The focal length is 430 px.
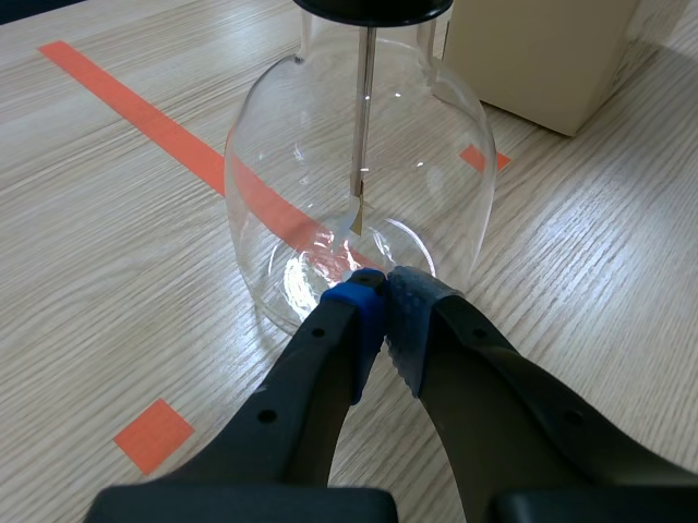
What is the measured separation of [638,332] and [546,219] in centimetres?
6.9

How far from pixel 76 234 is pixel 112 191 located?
0.03 metres

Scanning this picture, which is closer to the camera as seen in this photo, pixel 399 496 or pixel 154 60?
pixel 399 496

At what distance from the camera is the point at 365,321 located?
0.342ft

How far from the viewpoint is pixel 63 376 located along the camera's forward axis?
0.536 feet

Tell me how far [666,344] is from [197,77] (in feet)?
1.04

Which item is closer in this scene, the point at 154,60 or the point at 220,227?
the point at 220,227

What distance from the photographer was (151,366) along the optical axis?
0.17m

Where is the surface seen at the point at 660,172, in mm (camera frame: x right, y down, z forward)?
(175, -56, 240)

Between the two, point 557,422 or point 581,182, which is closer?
point 557,422

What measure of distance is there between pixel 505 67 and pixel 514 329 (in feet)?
0.56

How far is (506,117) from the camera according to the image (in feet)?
0.90

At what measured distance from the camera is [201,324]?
17.8 centimetres

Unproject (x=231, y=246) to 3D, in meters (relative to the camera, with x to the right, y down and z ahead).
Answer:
(-0.057, -0.011, 0.204)

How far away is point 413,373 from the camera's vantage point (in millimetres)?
109

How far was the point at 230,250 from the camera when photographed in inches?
7.98

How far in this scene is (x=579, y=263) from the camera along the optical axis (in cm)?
19.9
